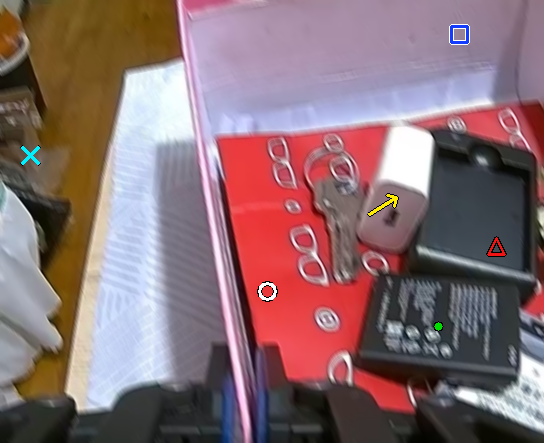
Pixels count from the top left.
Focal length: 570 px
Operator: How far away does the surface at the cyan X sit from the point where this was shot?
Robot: 1381 millimeters
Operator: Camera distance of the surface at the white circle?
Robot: 227 millimeters
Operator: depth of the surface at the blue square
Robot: 296 millimeters
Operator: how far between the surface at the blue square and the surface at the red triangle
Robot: 131 millimeters
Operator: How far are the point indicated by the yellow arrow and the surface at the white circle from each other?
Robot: 65 millimeters
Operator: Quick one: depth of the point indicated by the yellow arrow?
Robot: 228 millimeters
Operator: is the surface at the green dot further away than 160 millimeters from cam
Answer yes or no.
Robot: Yes
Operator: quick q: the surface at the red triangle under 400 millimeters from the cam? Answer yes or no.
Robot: Yes
